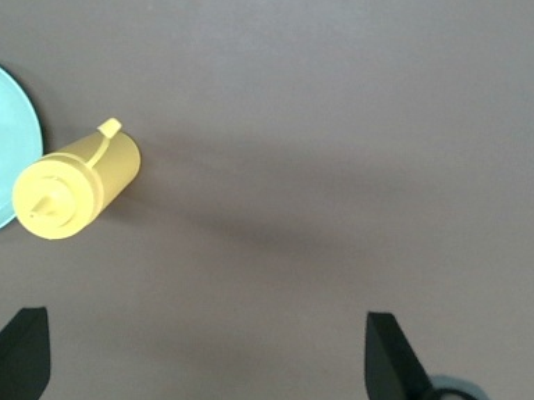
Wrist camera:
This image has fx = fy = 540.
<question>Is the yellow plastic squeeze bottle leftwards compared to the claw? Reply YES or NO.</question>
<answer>YES</answer>
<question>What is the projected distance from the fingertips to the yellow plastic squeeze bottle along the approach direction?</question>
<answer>9.0 in</answer>
